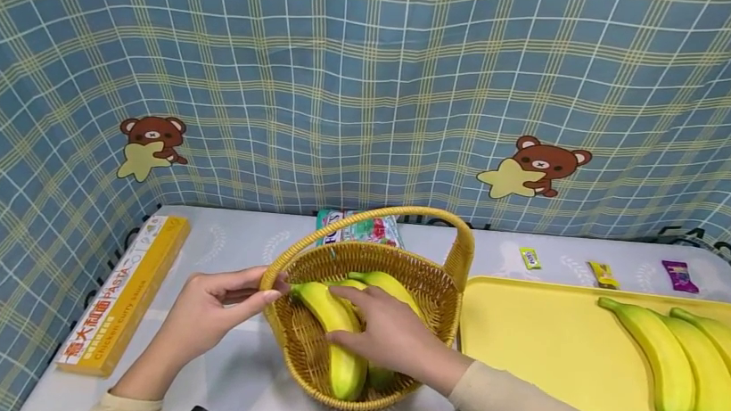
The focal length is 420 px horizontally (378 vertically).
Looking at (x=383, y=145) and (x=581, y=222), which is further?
(x=581, y=222)

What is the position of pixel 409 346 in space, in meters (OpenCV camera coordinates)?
(0.043, 0.157, 0.447)

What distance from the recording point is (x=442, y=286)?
0.65m

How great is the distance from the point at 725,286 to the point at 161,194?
0.96 metres

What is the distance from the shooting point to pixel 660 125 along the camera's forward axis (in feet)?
1.90

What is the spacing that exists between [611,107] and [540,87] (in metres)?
0.09

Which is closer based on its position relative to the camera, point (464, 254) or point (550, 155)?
point (464, 254)

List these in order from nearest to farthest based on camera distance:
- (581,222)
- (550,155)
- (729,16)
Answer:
(729,16), (550,155), (581,222)

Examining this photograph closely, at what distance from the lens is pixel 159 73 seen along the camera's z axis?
58.1 centimetres

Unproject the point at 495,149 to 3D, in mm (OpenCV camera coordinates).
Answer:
(197, -96, 652)

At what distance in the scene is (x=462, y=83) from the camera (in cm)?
55.9

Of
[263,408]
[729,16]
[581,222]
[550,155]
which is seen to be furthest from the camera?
[581,222]

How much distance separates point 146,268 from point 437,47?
555 mm

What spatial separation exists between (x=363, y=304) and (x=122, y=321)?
353mm

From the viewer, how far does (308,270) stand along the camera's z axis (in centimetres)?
65.0

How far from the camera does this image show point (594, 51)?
1.666 feet

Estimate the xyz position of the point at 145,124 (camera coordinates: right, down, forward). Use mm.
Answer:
(-355, -144, 647)

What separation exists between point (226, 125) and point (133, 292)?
0.31 m

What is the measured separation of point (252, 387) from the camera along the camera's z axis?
1.872 feet

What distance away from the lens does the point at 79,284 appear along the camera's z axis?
62.9cm

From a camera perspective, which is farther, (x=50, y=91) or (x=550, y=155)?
(x=550, y=155)

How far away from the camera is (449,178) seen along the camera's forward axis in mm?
715

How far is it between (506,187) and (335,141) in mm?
294
